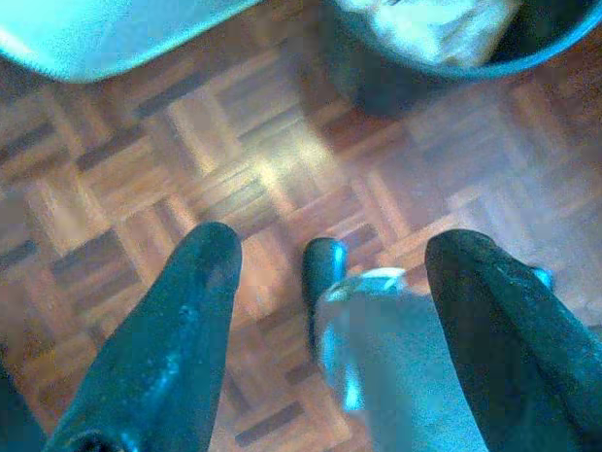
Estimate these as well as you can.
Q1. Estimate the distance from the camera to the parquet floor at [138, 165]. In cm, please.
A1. 64.5 cm.

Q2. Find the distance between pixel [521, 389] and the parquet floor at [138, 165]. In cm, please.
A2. 67.0 cm.

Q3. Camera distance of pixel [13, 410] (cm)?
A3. 62.6 cm.

